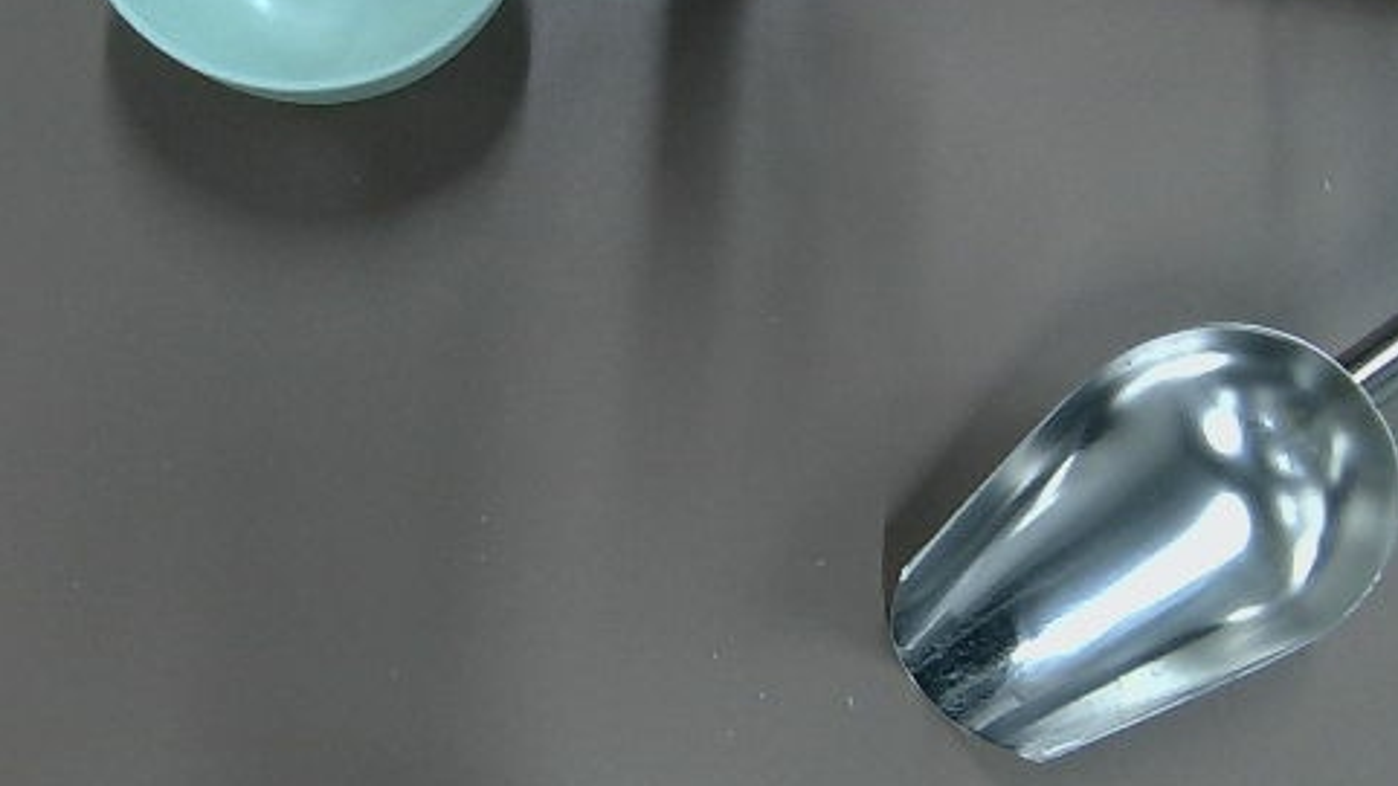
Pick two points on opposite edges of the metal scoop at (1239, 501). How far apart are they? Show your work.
Actual size ≈ 9.6 cm
Endpoints: (1163, 337), (1305, 642)
Apparent size = √((1305 − 1163)² + (642 − 337)²) = 336 px
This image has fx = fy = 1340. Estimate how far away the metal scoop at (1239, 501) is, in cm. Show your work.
Depth = focal length × actual size / apparent size = 1340 × 9.6 / 336 = 38.3 cm
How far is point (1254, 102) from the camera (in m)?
0.435
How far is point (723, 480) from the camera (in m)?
0.420
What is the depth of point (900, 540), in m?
0.418
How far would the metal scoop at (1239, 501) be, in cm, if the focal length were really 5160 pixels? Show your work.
Depth = focal length × actual size / apparent size = 5160 × 9.6 / 336 = 147.4 cm
